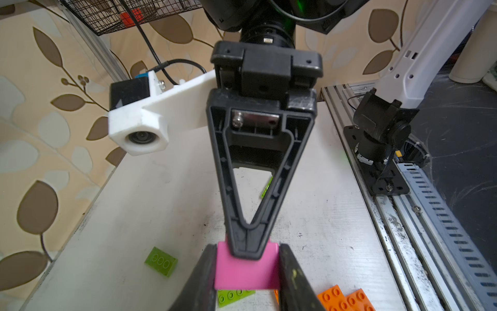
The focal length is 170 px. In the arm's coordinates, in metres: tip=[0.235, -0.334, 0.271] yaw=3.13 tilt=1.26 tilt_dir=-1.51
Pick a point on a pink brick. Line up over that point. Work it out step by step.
Pink brick: pixel (246, 272)
Where the gripper would land: (247, 253)
Offset right in the picture ≈ 0.001 m
Offset up in the picture ≈ -0.011 m
Picture right, in the arm's axes = (cos(yaw), sin(yaw)) = (cos(3.13), sin(3.13)) = (-1.000, 0.012)
Picture up, in the arm's axes = (-sin(yaw), cos(yaw)) = (-0.012, -1.000)
Move = offset right × picture right + offset up × picture up = 0.001 × (-1.000, 0.012) + (-0.011) × (-0.012, -1.000) = (-0.001, 0.011) m
Goal = tip + move = (0.235, -0.334) + (-0.001, 0.011) = (0.234, -0.323) m
Length of the move = √((-0.001)² + 0.011²) = 0.011 m
Lined up to begin with (within 0.02 m)? 0.011 < 0.02, so yes
